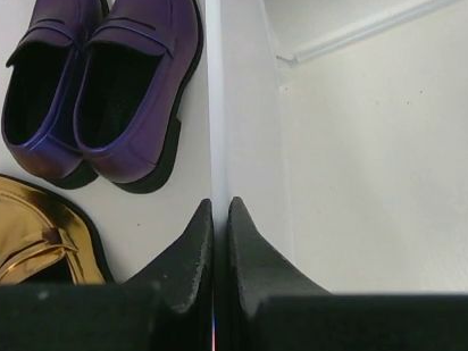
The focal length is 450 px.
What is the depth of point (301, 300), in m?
0.03
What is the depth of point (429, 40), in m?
0.46
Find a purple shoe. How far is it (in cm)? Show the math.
Location: (72, 5)
Edges: (7, 63), (84, 69)
Span in pixels = √((84 - 7)² + (69 - 63)²) = 77 px
True span ≈ 8.4 cm
Depth = focal length × true span / span in pixels = 450 × 8.4 / 77 = 49.1 cm
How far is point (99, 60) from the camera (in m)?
0.46
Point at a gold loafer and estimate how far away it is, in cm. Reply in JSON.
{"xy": [35, 237], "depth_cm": 42.4}
